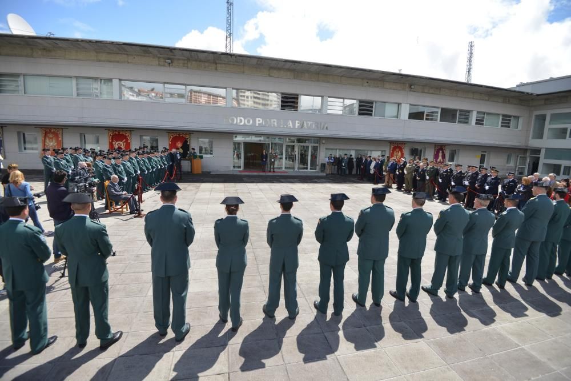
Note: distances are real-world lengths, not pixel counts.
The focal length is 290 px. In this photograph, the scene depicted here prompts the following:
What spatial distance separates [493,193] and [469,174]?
1409mm

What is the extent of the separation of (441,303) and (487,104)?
91.5 ft

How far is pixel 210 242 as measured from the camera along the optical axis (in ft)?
24.8

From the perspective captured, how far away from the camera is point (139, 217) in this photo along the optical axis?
9656 millimetres

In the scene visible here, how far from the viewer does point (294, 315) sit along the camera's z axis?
4.40 metres

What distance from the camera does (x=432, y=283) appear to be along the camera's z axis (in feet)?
17.3

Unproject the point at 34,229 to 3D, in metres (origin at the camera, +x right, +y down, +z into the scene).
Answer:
(-3.01, 0.46, 3.53)

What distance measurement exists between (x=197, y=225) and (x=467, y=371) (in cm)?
732

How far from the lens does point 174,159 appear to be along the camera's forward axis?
17.3 metres

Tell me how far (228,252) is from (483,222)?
4.34m

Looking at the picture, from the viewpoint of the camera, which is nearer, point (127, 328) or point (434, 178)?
point (127, 328)

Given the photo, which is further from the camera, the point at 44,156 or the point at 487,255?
the point at 44,156

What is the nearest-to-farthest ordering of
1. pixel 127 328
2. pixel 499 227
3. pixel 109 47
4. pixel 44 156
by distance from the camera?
pixel 127 328, pixel 499 227, pixel 44 156, pixel 109 47

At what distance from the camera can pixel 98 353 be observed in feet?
11.8

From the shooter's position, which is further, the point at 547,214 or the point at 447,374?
the point at 547,214

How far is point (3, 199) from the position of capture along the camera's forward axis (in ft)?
11.5

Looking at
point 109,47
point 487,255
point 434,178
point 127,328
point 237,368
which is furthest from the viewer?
point 109,47

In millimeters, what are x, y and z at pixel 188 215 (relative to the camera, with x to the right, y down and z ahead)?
(-1294, 336, 3941)

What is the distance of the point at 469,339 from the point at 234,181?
15.6 metres

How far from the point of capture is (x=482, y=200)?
504 centimetres

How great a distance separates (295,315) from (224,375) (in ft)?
4.59

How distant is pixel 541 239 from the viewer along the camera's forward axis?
570cm

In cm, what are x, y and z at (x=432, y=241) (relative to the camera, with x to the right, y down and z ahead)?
(421, 146, 845)
